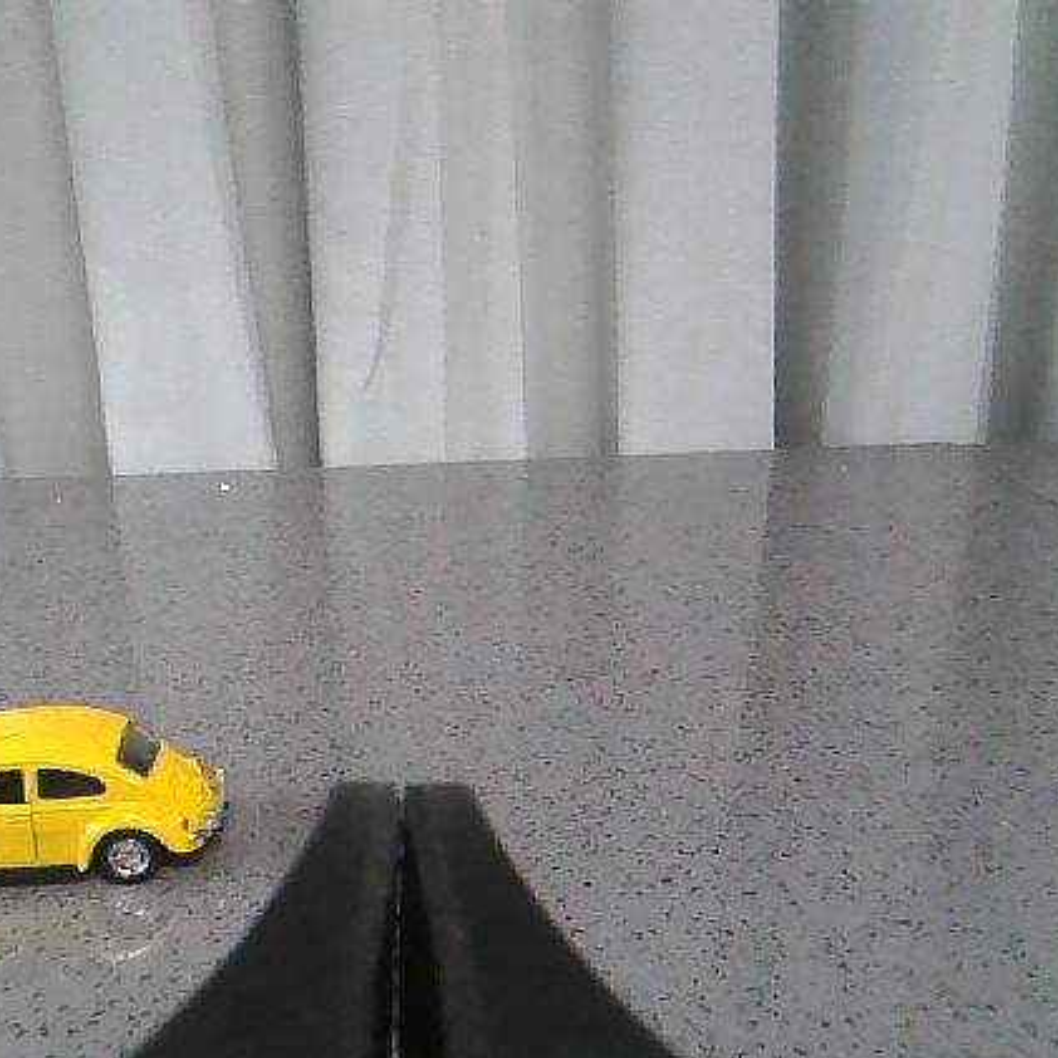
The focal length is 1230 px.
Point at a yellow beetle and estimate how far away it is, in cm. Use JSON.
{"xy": [59, 785], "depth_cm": 34.4}
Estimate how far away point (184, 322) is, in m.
0.72
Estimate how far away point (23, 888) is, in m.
0.35
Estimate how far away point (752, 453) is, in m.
0.75
